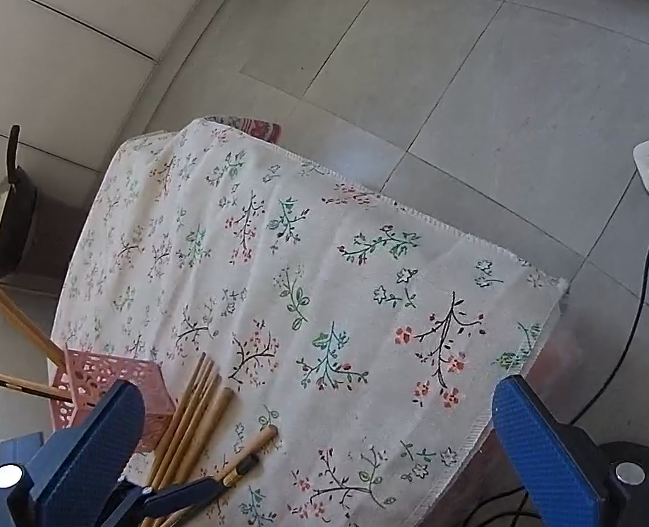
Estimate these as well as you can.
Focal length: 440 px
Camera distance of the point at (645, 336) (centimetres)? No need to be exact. approx. 34 centimetres
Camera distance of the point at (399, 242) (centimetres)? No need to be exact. approx. 26 centimetres
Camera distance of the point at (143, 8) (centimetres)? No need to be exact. approx. 106 centimetres
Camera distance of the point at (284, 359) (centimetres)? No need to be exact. approx. 30 centimetres
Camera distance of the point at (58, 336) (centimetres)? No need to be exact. approx. 64 centimetres
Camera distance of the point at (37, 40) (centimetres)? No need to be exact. approx. 91 centimetres
